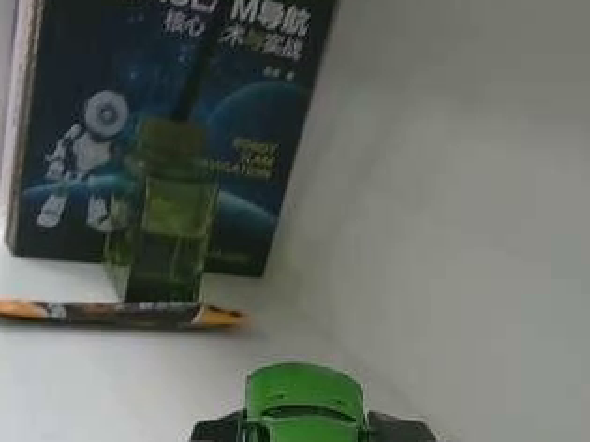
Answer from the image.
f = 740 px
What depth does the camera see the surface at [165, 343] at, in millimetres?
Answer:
414
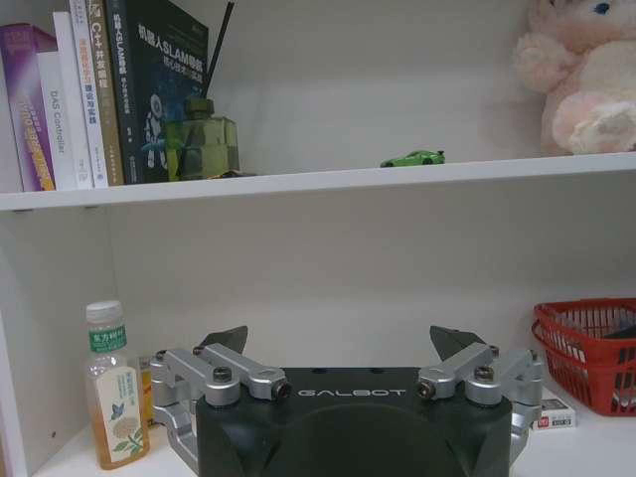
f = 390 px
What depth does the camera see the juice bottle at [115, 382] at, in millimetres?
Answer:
475
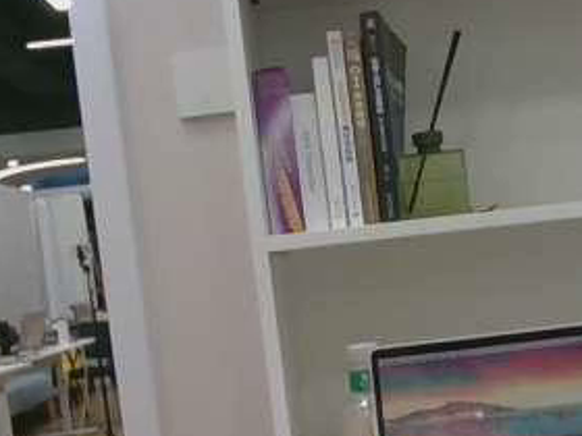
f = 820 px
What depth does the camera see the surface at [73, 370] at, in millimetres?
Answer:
6285
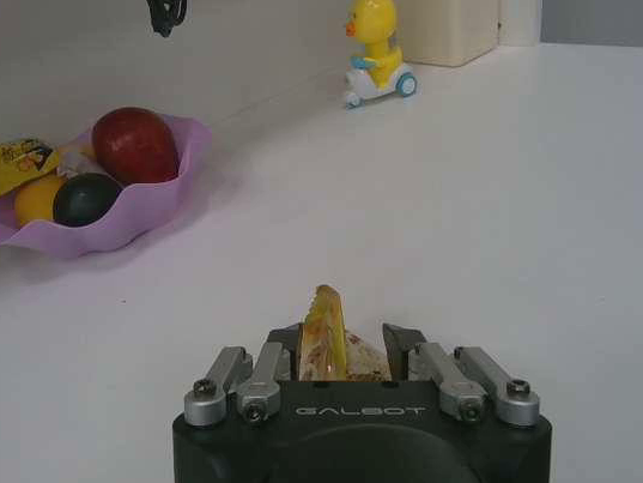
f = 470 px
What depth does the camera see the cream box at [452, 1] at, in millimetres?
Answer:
550
